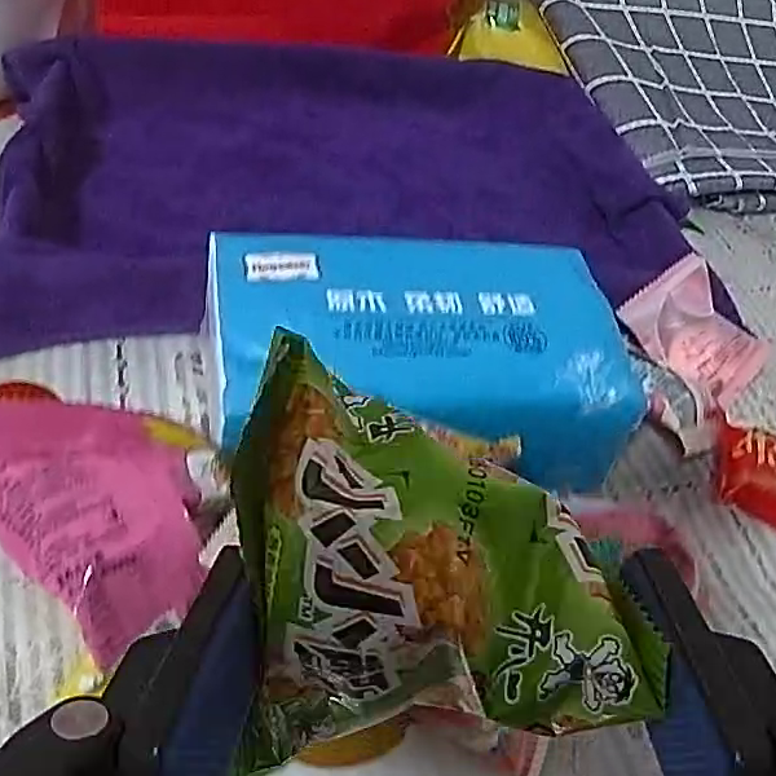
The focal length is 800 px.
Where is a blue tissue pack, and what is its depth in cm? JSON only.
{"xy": [481, 336], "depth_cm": 28.1}
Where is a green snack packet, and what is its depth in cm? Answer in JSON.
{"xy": [409, 571], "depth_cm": 9.7}
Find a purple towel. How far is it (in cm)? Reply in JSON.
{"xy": [144, 150], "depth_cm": 40.1}
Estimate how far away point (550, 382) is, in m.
0.278
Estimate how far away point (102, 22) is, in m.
0.410
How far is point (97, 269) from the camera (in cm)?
29.0
